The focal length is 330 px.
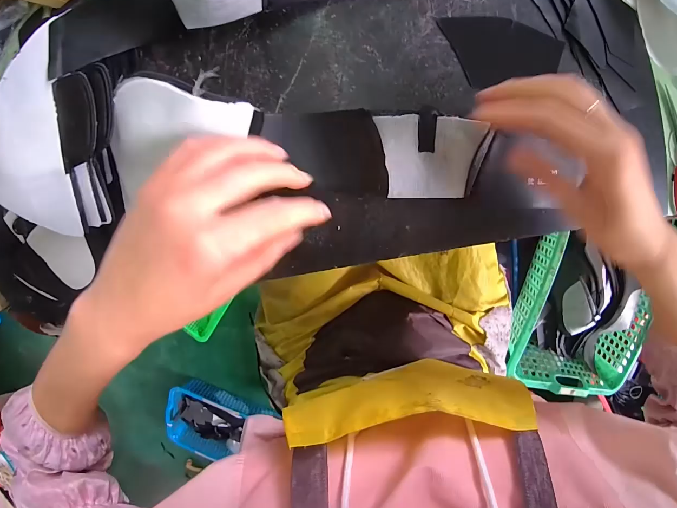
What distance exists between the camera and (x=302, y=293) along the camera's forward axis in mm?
364

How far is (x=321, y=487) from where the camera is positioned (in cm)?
16.3

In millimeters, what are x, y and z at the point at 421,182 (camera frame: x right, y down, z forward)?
(61, -54, 238)

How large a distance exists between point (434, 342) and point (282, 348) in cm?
18.5

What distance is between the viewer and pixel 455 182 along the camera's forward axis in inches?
9.17

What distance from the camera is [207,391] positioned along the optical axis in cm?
116.0

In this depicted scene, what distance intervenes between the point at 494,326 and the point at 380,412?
0.841 ft

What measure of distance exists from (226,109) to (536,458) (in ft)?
1.036

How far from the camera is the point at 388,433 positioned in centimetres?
22.7

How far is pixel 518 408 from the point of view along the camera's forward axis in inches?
8.06

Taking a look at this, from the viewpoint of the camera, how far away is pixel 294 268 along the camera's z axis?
0.878 ft

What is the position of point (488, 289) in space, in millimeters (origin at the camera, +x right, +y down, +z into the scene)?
(180, 41, 369)

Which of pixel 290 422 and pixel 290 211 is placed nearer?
pixel 290 211

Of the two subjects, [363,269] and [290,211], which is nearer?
[290,211]

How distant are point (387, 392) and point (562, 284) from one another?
478 millimetres

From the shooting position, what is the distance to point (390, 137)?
0.732 feet

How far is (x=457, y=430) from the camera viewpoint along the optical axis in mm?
210

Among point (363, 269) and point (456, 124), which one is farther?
point (363, 269)

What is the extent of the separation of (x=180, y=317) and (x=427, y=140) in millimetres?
203

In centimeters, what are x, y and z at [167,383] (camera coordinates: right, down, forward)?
(-79.2, 58.0, 129.7)

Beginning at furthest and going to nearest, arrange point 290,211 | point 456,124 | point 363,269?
point 363,269
point 456,124
point 290,211

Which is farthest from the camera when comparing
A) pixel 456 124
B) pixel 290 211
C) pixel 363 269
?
pixel 363 269

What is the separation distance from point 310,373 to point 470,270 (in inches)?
8.72
